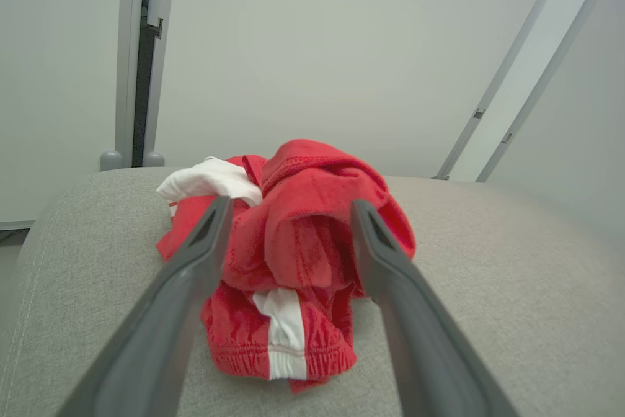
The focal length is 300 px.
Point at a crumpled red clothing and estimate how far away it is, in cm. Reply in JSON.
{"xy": [302, 244], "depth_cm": 13.4}
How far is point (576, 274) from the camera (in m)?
0.392
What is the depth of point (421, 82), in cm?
84.9
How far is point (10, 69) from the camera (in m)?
0.454
